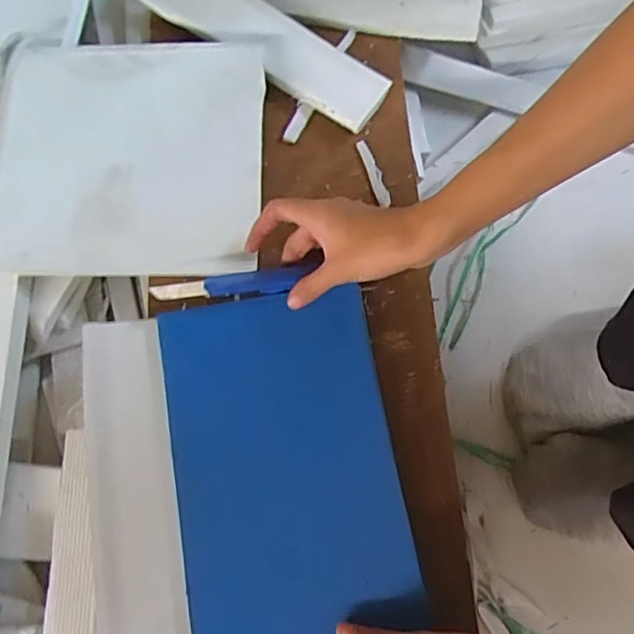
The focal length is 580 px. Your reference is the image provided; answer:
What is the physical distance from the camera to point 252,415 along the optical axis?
0.430m

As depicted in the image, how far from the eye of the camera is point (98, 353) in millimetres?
431

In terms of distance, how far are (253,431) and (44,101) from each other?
314 mm

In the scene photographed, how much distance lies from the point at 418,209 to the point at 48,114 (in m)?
0.315

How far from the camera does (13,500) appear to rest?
454mm

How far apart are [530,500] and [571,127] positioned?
0.281 m

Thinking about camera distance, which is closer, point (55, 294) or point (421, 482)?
point (421, 482)

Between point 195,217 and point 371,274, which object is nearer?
point 371,274

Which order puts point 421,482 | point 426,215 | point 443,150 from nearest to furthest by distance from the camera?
point 426,215
point 421,482
point 443,150

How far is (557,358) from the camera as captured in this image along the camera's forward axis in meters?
0.480

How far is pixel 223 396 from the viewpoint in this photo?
43.3 cm

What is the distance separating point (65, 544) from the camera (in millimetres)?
428

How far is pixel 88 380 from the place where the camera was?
0.429 m

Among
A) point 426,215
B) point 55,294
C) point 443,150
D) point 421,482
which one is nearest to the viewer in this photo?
point 426,215

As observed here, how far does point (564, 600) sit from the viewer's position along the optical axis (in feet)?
1.440

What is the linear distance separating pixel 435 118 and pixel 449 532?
0.376 meters

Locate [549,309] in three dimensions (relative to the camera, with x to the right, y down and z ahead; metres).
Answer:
(0.204, -0.007, 0.509)

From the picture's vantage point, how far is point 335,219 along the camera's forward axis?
0.390 metres

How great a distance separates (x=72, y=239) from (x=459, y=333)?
0.326 m

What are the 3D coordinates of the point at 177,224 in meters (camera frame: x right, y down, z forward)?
(-0.111, -0.074, 0.470)

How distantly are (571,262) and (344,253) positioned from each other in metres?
0.250

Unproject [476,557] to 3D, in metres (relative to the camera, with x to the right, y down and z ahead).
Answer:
(0.125, 0.188, 0.444)

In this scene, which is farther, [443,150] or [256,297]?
[443,150]
